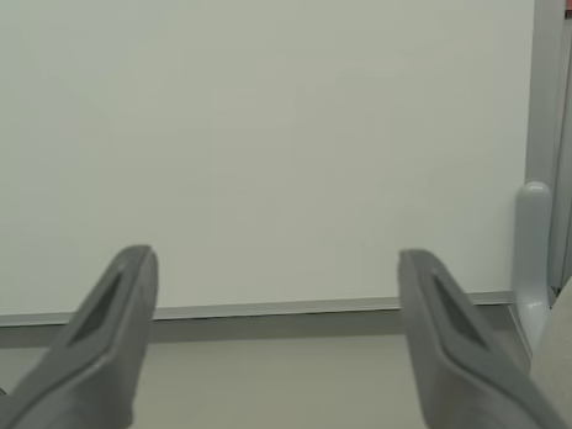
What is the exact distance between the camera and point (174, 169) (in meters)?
0.766

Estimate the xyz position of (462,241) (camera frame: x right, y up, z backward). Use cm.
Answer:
(22.4, -3.4, -78.0)

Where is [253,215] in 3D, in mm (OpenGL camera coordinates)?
(-42, -2, -786)

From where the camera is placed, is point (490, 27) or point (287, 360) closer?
point (490, 27)

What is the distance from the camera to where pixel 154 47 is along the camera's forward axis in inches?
27.39

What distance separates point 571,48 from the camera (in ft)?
2.203

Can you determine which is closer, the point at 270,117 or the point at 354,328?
the point at 270,117

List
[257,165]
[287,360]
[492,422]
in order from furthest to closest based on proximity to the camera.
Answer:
[287,360]
[257,165]
[492,422]

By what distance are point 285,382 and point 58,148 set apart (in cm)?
43.0

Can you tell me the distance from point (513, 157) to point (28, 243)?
648 millimetres

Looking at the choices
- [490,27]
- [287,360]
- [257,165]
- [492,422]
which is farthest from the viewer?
[287,360]

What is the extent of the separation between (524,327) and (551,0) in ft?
1.223

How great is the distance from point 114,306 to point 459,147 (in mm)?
679

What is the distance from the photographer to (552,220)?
75.3 cm

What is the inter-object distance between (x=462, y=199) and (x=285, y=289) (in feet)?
0.861

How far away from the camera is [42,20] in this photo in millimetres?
690

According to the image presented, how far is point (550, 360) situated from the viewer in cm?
45.1

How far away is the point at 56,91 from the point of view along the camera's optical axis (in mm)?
728

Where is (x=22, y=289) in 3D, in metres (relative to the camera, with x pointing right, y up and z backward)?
(-0.388, -0.111, -0.873)

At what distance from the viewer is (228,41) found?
687 millimetres

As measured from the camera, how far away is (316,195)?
76.7cm

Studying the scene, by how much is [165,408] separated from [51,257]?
0.877ft

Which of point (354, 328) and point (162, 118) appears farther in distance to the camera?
point (354, 328)
